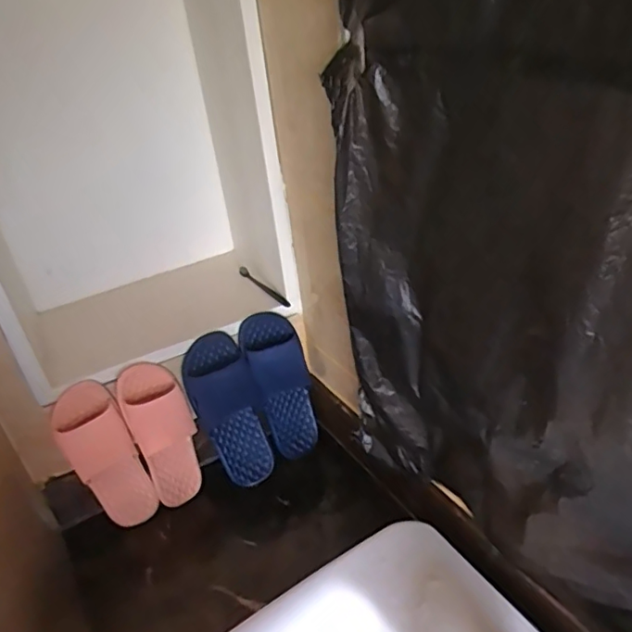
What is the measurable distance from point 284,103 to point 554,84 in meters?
0.48

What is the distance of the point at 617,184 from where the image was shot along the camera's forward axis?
342mm

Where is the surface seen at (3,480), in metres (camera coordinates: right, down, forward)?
(-0.480, 0.252, 0.858)

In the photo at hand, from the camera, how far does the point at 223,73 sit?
2.925ft

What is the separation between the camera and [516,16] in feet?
1.28

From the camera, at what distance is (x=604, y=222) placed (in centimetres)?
35.7

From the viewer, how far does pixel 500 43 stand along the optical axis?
0.41m

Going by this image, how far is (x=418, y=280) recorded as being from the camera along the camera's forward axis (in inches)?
24.14

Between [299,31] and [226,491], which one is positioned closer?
[299,31]

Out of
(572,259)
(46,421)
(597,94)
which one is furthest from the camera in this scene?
(46,421)

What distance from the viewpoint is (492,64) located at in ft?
1.39

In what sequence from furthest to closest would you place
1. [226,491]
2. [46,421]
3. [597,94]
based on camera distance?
[226,491]
[46,421]
[597,94]

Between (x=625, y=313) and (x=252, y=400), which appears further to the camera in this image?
(x=252, y=400)

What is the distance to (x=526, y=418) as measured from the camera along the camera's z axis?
501mm

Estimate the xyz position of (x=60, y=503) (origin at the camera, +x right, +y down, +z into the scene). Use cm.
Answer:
(-42.9, 31.5, 94.0)

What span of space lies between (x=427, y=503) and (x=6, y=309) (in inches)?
26.17

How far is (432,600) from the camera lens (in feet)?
2.26

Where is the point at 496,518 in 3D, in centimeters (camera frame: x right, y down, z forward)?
(21.5, 24.2, 66.8)

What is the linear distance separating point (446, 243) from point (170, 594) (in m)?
0.67

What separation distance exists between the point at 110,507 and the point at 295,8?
0.80 meters

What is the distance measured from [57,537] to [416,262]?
2.526ft

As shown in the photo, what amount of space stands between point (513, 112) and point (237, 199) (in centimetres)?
72.1

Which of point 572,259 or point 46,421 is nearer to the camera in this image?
point 572,259
